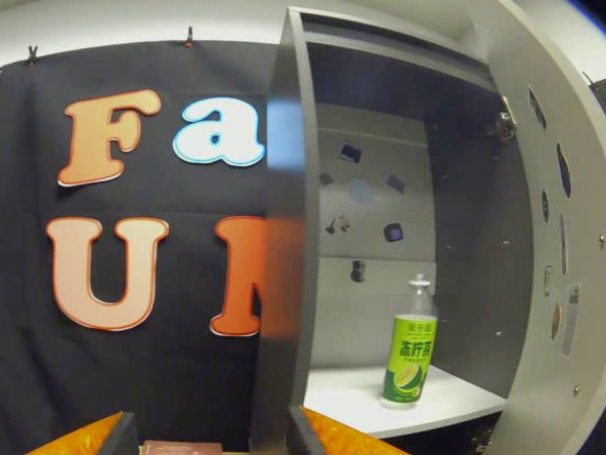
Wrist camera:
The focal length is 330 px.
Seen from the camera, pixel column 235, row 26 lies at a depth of 106.4 cm.
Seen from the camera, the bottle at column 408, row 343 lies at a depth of 41.5 cm.
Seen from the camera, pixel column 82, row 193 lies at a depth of 66.7 cm.
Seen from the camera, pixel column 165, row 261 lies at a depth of 68.0 cm.
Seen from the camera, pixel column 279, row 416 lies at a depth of 33.6 cm.
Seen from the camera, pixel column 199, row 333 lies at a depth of 67.4 cm.
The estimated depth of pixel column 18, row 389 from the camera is 50.9 cm.
